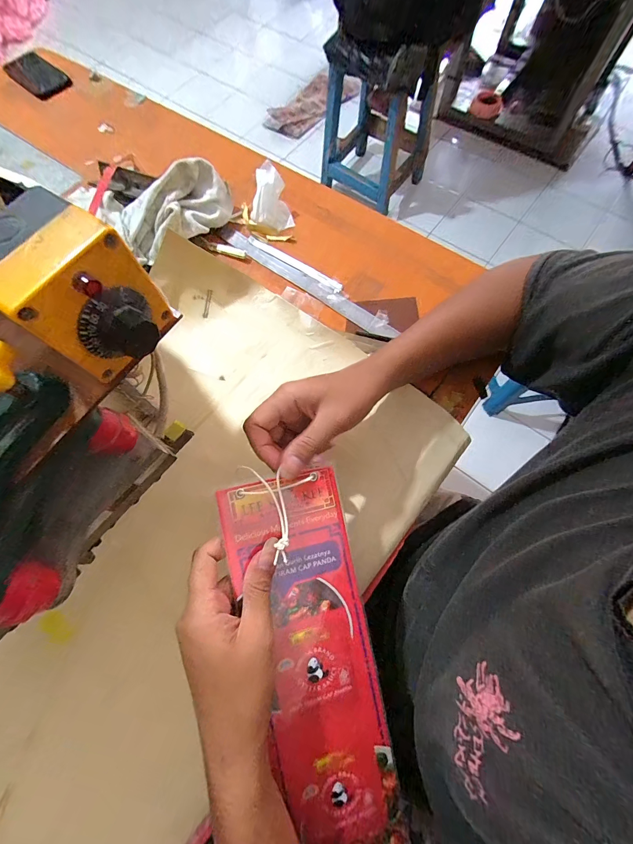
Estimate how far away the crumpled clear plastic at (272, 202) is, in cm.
49.7
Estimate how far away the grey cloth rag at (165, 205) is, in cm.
48.0
